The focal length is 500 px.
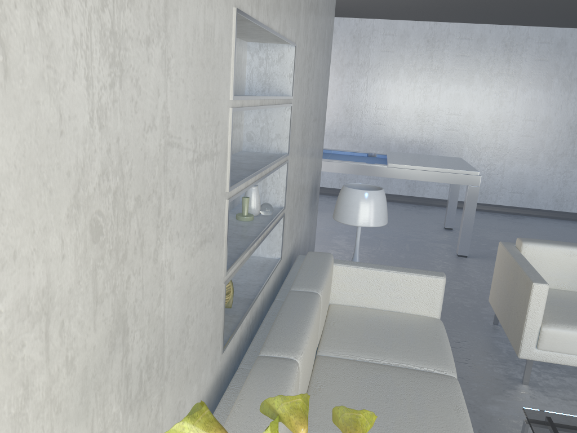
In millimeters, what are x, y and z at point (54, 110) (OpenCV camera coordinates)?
(-289, -131, 617)

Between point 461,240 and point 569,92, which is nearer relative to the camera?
point 461,240

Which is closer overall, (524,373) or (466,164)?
(524,373)

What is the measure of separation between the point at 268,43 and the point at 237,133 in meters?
0.41

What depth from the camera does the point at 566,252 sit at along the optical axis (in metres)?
3.10

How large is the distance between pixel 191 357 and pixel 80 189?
2.21ft

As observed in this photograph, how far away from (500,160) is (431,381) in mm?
5631

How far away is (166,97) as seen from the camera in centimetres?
93

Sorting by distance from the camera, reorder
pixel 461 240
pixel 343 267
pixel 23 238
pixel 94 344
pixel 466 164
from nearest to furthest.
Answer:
pixel 23 238 < pixel 94 344 < pixel 343 267 < pixel 461 240 < pixel 466 164

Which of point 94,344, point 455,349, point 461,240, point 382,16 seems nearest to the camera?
point 94,344

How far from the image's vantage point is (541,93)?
21.8 ft

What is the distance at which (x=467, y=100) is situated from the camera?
6831 millimetres

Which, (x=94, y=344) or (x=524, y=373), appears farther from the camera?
(x=524, y=373)

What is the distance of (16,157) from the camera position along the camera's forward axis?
56 cm

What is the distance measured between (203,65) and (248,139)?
119 cm

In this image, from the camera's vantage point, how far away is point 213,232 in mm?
1311

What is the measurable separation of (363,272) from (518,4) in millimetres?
4057

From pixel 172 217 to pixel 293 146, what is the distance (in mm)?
1455

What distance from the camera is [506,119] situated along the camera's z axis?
680 centimetres

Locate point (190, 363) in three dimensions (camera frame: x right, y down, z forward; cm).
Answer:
(-24, 37, 124)

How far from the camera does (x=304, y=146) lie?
9.09 ft

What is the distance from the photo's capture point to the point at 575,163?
677 centimetres

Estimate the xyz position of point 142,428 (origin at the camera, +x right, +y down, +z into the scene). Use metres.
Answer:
(-0.29, 0.42, 0.99)
